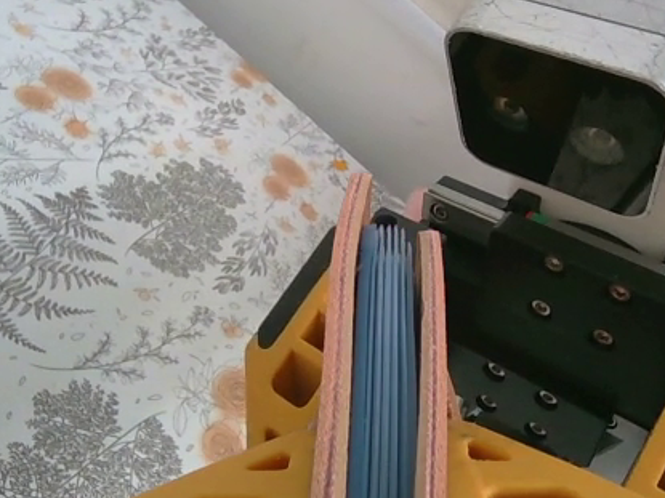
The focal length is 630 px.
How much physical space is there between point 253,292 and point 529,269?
37.0 centimetres

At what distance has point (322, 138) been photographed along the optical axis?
73.8 cm

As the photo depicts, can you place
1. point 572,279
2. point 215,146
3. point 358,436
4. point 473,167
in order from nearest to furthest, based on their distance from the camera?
point 358,436, point 572,279, point 215,146, point 473,167

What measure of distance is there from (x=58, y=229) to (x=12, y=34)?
0.701ft

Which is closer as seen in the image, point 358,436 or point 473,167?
point 358,436

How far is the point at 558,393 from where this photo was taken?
0.166 meters

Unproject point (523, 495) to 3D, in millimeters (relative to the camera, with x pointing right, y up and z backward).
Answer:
(22, -28, -71)

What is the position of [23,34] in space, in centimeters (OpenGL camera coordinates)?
(-26.5, 18.5, -54.5)

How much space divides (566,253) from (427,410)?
0.085m

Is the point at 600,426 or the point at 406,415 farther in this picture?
the point at 600,426

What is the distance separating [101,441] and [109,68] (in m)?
0.365

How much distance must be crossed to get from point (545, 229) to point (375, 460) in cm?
9.6

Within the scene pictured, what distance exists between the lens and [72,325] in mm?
393

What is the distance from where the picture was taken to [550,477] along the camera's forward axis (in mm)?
73

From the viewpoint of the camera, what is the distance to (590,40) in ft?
0.316

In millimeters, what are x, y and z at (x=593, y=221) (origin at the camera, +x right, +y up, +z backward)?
(65, 7, -154)

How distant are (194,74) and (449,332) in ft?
1.818

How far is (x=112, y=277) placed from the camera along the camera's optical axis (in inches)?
17.09

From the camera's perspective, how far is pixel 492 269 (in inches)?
6.22

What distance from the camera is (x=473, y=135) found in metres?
0.130

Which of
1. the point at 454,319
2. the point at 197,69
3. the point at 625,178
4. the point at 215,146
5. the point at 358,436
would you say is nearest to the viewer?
the point at 358,436

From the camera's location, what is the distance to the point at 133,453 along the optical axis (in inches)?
14.28

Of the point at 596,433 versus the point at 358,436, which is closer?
the point at 358,436
